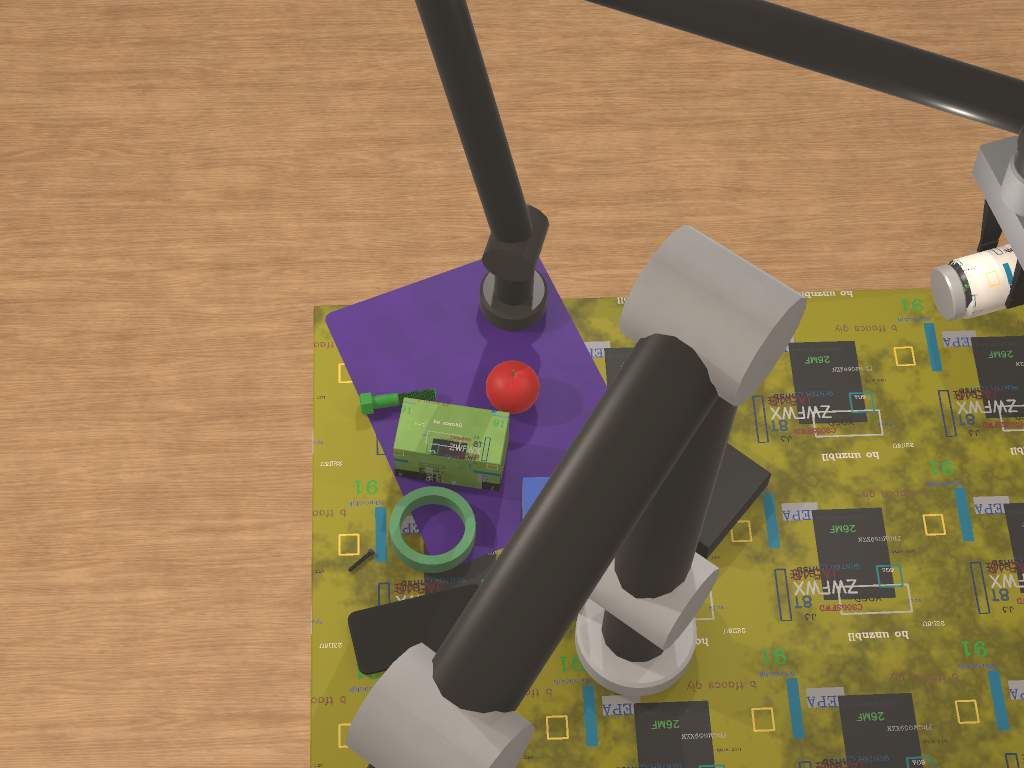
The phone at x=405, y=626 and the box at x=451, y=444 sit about 0.21 meters from each other.
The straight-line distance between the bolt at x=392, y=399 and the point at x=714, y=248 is 0.80 meters.
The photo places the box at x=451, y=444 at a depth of 2.06 meters.
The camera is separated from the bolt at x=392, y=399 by 2.15 meters.
